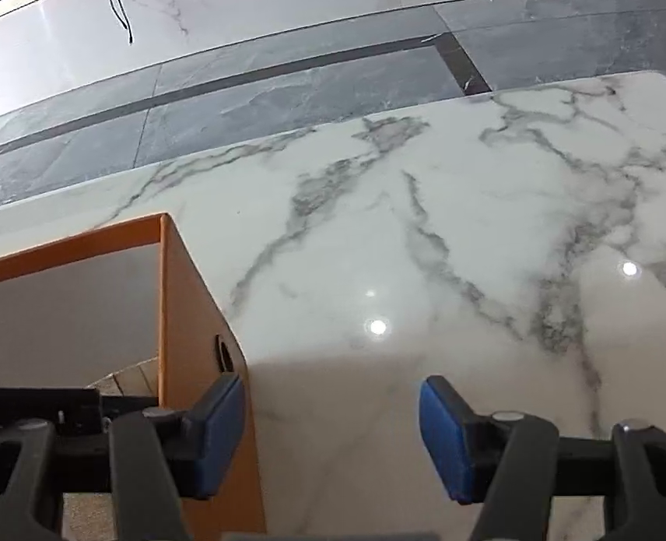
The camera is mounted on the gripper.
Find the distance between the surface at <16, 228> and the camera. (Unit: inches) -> 18 inches.
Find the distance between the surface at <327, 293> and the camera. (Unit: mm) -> 349 millimetres.
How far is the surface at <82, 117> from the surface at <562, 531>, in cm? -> 153 centimetres.
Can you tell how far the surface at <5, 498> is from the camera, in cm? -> 6 centimetres.
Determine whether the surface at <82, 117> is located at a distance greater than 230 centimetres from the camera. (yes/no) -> No.
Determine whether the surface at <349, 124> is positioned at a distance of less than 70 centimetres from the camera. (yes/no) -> Yes.
